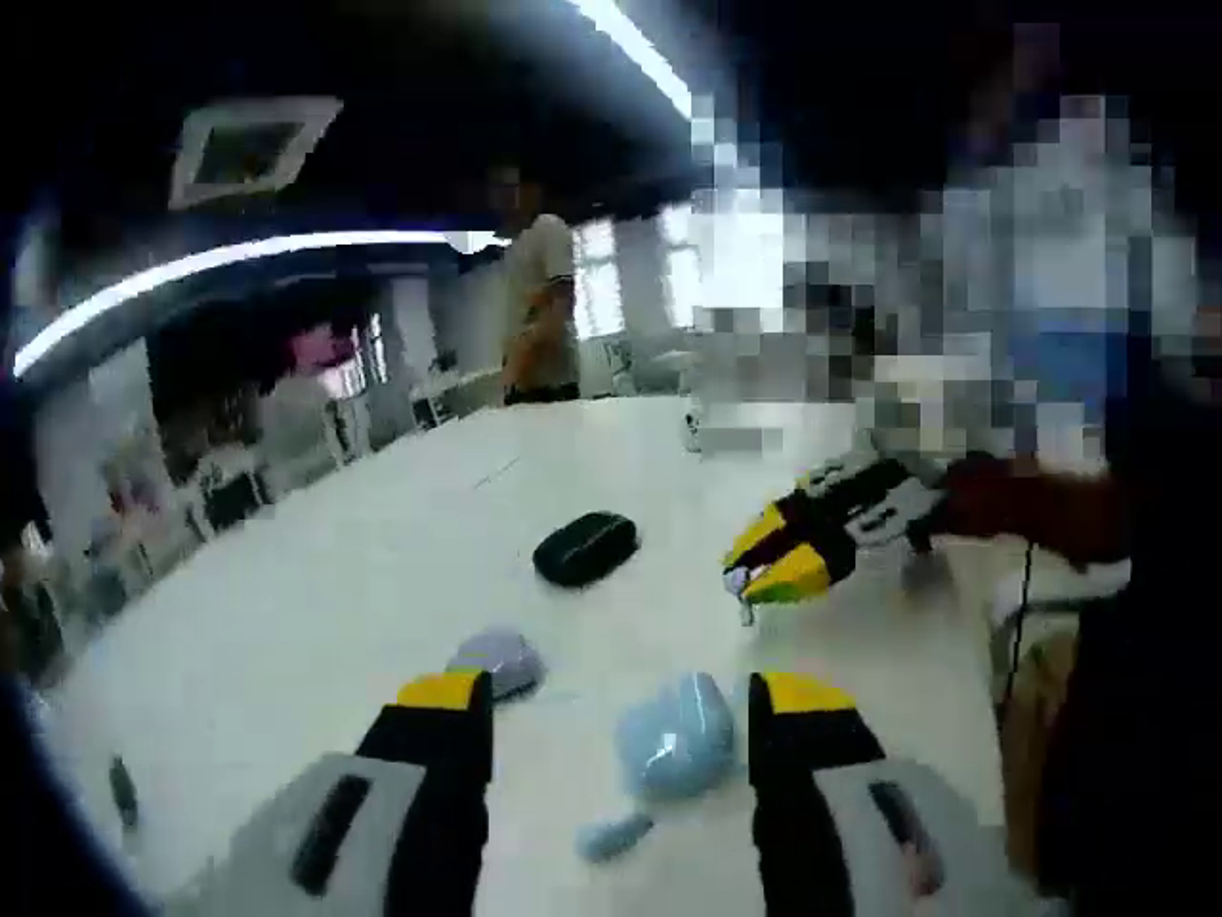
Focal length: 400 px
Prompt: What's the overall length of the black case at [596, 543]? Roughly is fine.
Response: Probably 80 mm.

